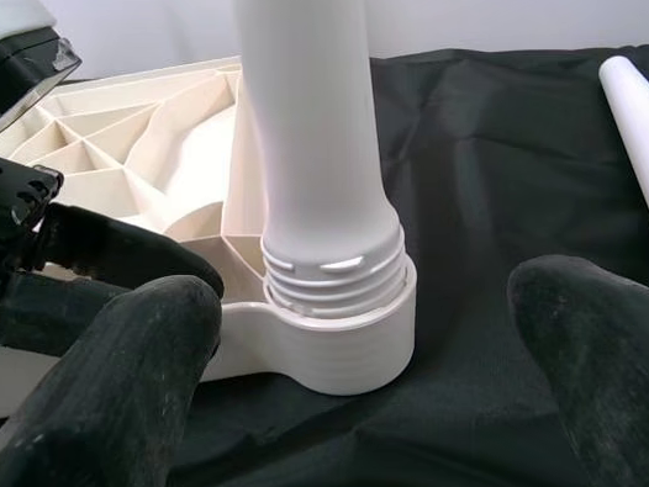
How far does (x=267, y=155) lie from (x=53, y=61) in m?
0.062

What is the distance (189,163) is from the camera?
0.351 m

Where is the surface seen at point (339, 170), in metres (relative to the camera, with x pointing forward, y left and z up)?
(0.148, -0.004, 0.022)

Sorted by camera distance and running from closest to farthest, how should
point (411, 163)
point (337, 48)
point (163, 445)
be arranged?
point (163, 445), point (337, 48), point (411, 163)

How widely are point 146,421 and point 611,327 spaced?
0.066 m

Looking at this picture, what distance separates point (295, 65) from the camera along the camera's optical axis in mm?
130

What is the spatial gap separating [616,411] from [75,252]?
179mm

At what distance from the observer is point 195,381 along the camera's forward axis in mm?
90

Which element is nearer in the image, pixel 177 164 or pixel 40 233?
pixel 40 233

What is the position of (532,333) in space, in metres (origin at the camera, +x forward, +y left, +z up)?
(0.093, -0.039, -0.017)

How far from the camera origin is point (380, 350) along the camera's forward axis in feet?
0.572

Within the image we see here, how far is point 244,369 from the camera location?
0.192 m

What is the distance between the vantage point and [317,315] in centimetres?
16.7

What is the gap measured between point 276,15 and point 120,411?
0.331 ft

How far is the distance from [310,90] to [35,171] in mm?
103

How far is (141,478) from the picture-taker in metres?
0.066

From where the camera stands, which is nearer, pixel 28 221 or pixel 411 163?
pixel 28 221

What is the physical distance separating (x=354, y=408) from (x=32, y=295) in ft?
0.363

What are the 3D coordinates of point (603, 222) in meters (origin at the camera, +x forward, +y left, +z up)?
(0.265, -0.149, 0.011)

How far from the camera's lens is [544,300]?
0.088 metres

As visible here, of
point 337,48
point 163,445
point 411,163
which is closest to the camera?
point 163,445

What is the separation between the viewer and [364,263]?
0.521 ft

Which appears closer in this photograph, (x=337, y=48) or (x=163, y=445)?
(x=163, y=445)
